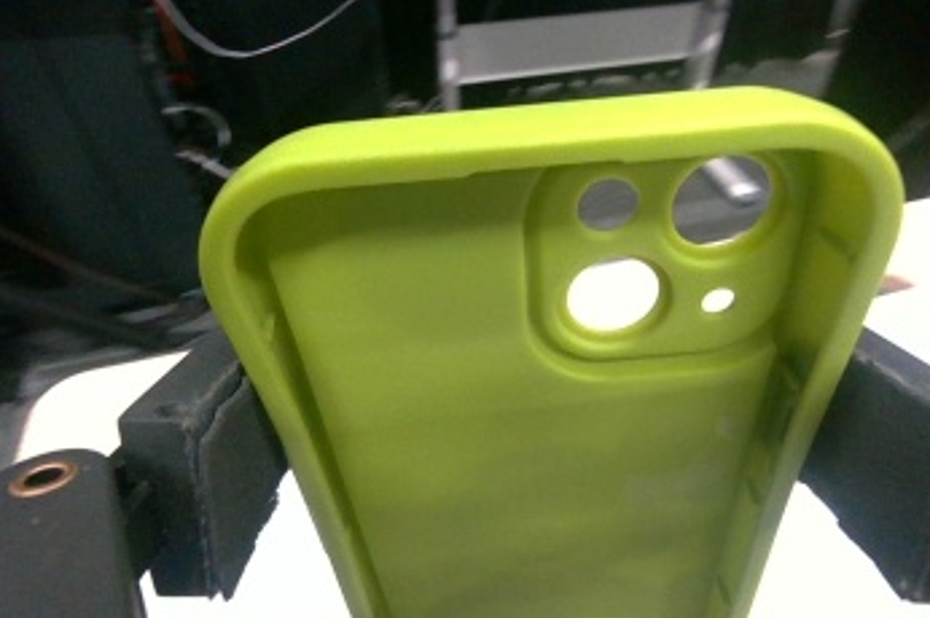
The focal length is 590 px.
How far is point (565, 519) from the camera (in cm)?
9.4
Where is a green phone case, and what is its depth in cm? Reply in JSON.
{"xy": [546, 377], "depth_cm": 7.9}
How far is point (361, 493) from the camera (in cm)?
8.9
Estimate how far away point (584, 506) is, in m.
0.09
